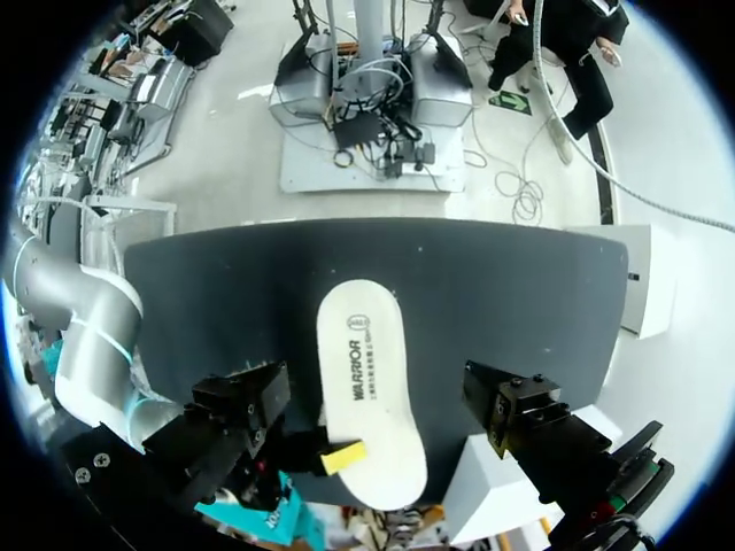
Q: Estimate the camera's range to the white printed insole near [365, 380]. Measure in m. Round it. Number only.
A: 0.18
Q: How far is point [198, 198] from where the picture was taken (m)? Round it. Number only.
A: 1.03
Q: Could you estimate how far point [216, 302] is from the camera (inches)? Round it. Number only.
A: 14
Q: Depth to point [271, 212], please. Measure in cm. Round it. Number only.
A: 104
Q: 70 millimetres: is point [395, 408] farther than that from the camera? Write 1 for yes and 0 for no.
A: 1
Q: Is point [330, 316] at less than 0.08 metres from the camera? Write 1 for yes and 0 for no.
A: 0
